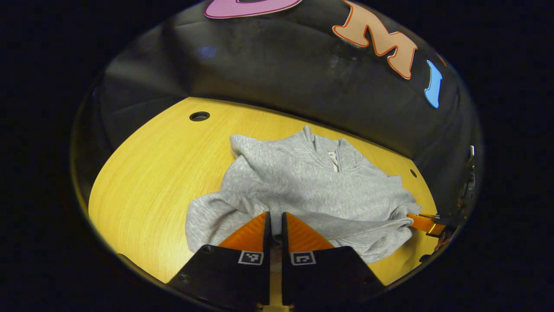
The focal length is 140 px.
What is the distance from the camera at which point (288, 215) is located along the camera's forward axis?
4.86 inches

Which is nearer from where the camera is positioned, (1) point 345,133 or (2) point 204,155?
(2) point 204,155

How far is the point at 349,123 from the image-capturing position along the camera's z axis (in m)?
0.386

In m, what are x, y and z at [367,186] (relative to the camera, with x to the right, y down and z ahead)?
(0.169, 0.058, 0.215)

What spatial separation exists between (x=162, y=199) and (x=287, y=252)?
0.554 ft

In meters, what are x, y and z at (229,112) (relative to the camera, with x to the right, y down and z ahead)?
(-0.123, -0.138, 0.324)

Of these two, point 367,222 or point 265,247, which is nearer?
point 265,247

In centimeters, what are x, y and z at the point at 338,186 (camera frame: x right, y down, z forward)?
(9.8, 5.0, 20.2)

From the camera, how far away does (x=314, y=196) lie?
179 mm

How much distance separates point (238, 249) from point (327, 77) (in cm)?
40.9

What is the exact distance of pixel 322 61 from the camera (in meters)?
0.250

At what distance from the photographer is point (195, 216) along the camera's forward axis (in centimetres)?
11.4

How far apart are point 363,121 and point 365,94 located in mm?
107

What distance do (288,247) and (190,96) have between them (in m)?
0.511

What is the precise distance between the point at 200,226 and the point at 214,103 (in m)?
0.367

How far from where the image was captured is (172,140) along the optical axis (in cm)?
20.7

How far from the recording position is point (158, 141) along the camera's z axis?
0.195 metres

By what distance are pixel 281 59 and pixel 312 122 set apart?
226 mm

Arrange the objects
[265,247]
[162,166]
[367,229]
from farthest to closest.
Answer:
[162,166] → [367,229] → [265,247]

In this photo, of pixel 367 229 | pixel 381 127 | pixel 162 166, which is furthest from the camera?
pixel 381 127

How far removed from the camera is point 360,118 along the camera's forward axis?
1.205 feet

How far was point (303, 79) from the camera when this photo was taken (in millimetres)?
301

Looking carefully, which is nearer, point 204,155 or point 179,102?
point 204,155
